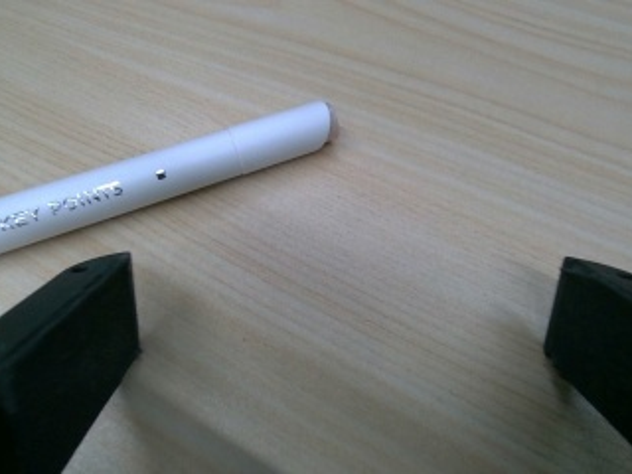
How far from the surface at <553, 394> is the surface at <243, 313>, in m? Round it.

0.07 m

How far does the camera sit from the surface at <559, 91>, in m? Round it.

0.14 m

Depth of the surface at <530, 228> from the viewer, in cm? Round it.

11 cm

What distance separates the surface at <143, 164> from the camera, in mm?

104 mm

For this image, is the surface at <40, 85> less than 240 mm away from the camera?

yes

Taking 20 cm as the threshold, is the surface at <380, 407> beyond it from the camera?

no

